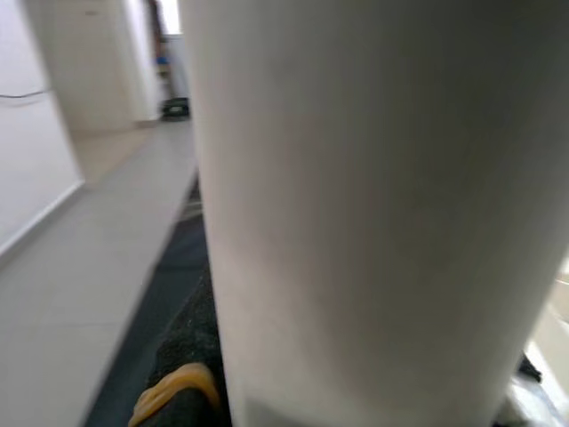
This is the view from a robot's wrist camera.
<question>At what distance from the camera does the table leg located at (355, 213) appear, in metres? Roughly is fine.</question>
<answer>0.04 metres</answer>
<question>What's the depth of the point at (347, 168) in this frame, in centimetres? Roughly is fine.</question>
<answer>4 centimetres</answer>
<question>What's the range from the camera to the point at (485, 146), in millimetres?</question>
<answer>37 millimetres</answer>
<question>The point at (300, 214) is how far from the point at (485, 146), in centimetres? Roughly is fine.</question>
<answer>2 centimetres</answer>
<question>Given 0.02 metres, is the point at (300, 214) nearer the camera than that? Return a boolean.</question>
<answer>false</answer>
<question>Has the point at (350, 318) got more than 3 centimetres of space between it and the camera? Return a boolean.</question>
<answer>true</answer>
